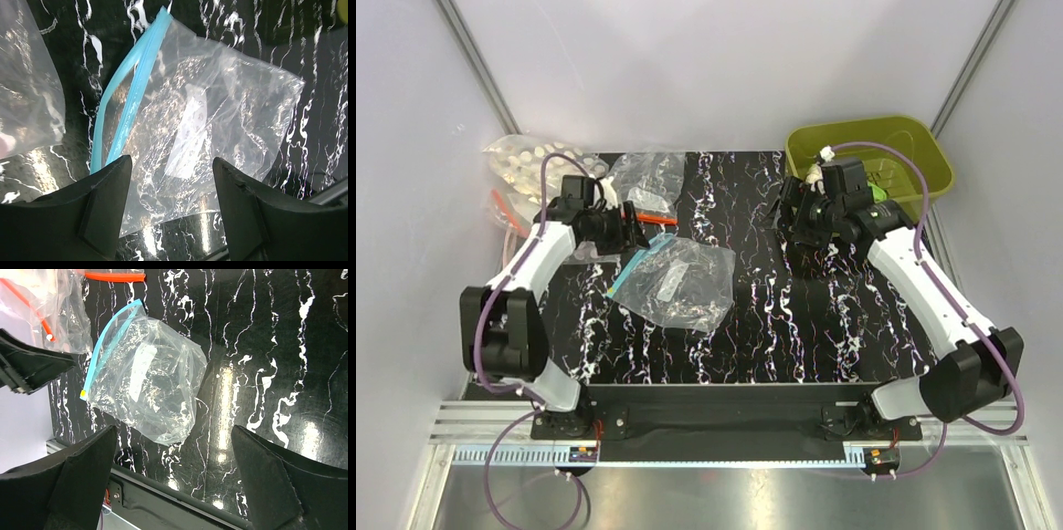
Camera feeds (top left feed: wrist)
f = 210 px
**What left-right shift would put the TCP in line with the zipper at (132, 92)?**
I'd say 3.6 centimeters left.

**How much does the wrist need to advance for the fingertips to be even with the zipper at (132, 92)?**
The zipper at (132, 92) is 6.8 centimeters ahead.

